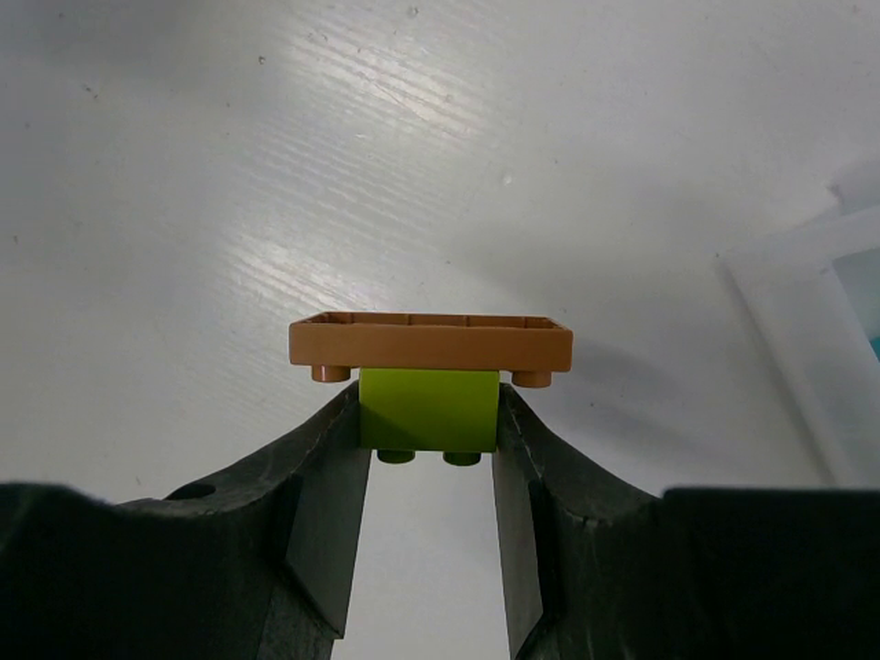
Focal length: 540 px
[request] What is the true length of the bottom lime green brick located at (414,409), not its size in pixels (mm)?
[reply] 29 millimetres
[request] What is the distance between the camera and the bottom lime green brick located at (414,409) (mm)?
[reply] 118 millimetres
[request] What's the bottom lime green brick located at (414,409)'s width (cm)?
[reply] 1.8 centimetres
